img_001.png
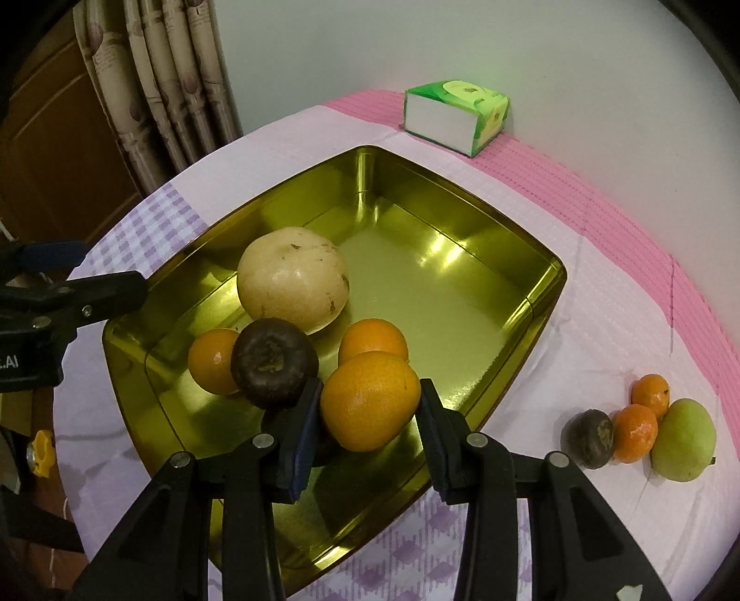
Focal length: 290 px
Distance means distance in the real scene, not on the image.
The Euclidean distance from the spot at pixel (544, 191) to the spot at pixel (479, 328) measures 20.8 cm.
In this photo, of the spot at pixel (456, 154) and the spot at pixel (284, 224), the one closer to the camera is the spot at pixel (284, 224).
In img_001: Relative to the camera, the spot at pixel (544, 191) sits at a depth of 25.2 cm.
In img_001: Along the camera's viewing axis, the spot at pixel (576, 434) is 12.2 cm out.
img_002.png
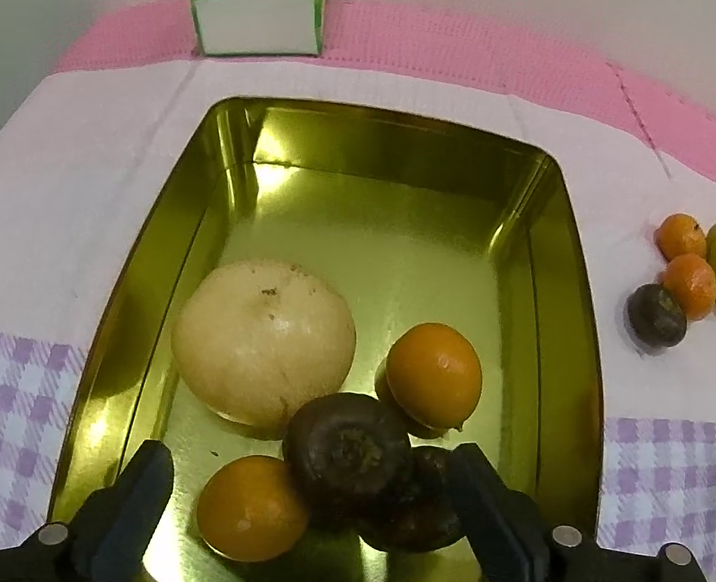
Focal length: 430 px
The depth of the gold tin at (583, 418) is 13.6 cm.
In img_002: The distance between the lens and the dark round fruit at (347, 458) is 12.0 cm.
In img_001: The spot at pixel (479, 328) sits 17.1 cm from the camera.
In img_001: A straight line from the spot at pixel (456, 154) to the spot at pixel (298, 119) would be 21.9 cm long.
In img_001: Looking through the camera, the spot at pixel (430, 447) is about 8.4 cm away.
